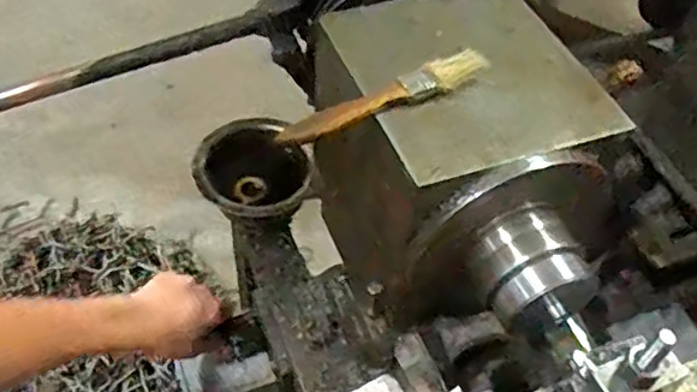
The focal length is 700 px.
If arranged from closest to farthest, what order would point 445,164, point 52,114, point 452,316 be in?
point 445,164, point 452,316, point 52,114

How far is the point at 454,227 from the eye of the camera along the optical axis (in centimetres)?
44.7

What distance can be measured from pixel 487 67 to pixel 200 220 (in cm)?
130.8

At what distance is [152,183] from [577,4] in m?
1.566

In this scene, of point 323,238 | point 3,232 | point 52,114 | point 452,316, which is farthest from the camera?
point 52,114

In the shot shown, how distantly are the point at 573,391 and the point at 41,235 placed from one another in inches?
55.70

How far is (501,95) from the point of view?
46.1cm

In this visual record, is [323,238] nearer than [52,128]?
Yes

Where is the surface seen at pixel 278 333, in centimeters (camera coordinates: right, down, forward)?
(-7.3, 14.2, 71.8)

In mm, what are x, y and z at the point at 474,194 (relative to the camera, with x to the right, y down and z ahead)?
(76, -1, 430)

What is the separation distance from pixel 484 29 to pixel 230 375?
0.429 meters

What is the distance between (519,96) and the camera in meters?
0.460

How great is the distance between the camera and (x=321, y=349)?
689mm

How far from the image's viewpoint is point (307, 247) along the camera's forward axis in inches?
29.67

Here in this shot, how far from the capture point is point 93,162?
1.980 meters

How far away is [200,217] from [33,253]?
38.9 centimetres

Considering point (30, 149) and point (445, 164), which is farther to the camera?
point (30, 149)

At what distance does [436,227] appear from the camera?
44.5cm

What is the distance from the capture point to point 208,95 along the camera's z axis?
6.314 feet

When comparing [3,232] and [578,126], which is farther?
[3,232]

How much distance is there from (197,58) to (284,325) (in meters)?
1.287

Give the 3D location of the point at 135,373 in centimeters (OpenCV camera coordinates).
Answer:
(-41.6, 34.6, 134.3)

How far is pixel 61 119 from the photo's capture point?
74.34 inches
